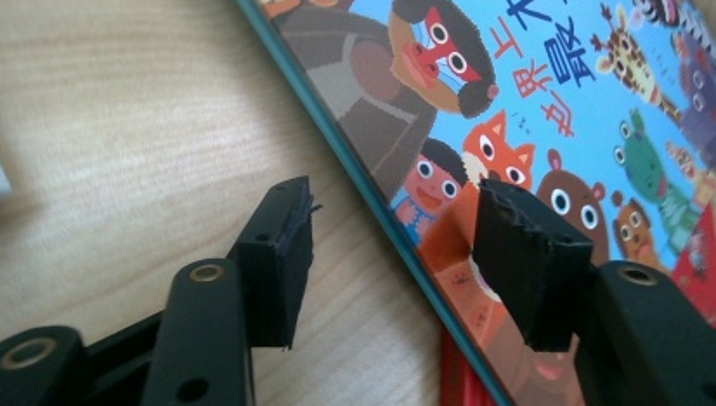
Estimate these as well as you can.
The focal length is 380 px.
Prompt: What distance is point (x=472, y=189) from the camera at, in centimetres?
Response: 10.6 cm

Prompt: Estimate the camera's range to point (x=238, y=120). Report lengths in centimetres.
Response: 10.6 cm

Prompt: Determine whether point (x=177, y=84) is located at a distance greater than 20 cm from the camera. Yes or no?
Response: No

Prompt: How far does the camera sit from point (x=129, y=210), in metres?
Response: 0.090 m

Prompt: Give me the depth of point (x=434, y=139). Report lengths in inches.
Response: 4.0 in

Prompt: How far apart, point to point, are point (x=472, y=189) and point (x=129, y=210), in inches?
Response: 3.5 in

